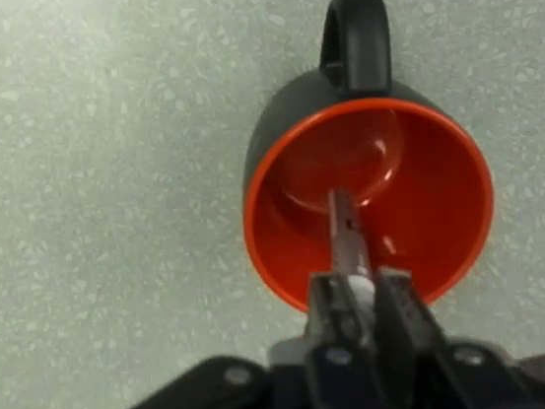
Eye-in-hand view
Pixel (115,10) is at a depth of 30.5 cm.
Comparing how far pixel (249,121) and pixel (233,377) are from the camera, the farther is pixel (249,121).
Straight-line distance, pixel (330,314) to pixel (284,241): 14.6 cm.
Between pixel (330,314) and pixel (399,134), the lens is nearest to pixel (330,314).
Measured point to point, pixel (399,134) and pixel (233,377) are 22.0 cm apart.
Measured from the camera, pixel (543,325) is 38.7 cm away.
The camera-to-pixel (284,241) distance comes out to 29.4 cm.
